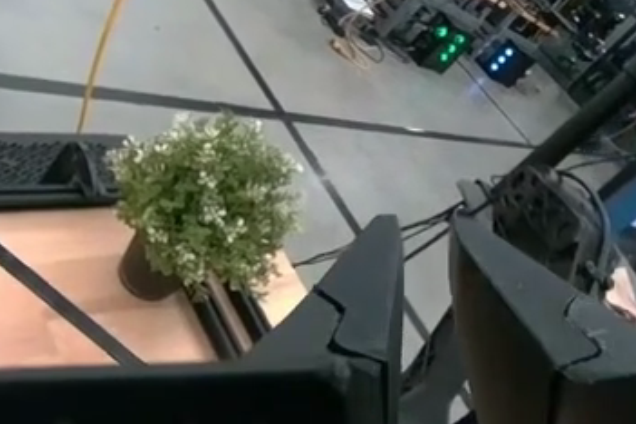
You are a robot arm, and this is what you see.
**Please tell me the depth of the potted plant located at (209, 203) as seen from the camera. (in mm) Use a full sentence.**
Looking through the camera, the potted plant located at (209, 203) is about 514 mm away.

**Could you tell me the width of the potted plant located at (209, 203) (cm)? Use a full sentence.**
The span of the potted plant located at (209, 203) from edge to edge is 16.8 cm.

